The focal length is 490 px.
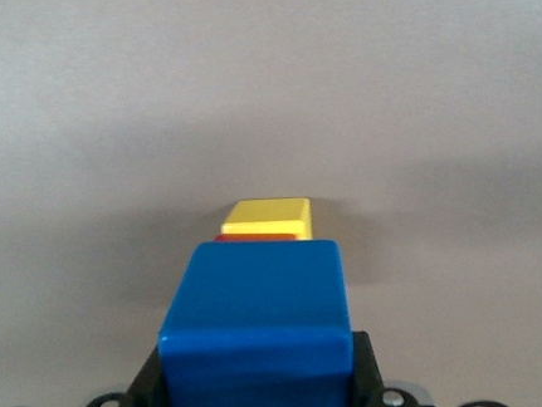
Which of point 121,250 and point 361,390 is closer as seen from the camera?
point 361,390

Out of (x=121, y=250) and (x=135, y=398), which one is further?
(x=121, y=250)

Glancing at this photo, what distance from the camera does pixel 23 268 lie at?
38.2 centimetres

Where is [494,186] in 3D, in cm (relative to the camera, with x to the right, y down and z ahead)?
(14.7, -1.1, 31.2)

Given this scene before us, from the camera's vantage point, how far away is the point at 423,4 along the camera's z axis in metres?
0.28

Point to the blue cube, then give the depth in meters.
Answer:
(255, 359), 0.130 meters

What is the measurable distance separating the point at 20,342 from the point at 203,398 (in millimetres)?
329

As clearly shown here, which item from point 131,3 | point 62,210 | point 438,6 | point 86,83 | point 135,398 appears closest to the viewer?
point 135,398

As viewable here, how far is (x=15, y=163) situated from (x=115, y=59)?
4.32 inches

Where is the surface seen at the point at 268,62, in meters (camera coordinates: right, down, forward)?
(-0.001, -0.091, 0.307)

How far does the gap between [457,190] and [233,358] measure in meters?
0.23

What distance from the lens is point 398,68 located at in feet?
0.98

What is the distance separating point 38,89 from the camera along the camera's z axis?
0.34m

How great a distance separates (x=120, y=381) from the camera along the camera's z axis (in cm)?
40.2

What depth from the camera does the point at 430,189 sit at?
1.046 feet

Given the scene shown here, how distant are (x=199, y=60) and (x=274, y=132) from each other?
0.221ft

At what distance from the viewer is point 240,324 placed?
5.18 inches

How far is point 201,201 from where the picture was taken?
0.34m
